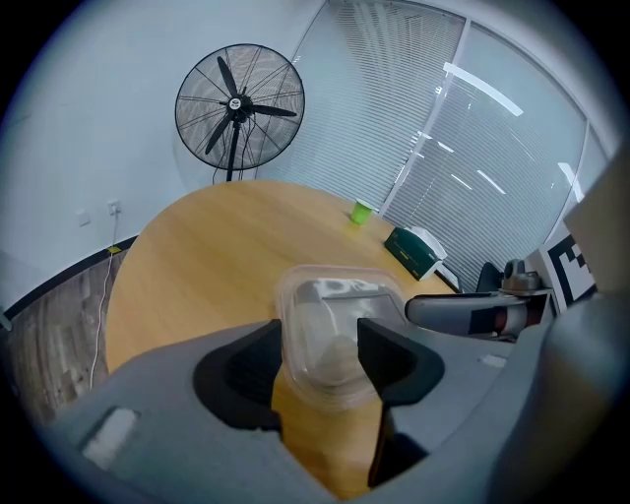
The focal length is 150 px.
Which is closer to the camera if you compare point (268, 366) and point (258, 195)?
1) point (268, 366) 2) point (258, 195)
1
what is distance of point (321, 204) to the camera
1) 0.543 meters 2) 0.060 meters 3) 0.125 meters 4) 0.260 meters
1
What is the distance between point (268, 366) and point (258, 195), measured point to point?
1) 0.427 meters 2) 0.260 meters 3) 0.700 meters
1
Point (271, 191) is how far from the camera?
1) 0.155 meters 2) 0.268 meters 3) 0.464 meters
3
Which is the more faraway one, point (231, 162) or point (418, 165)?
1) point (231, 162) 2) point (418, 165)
1
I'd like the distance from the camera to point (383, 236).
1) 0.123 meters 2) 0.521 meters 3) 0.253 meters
2
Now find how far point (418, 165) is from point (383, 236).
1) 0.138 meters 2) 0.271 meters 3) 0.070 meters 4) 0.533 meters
4
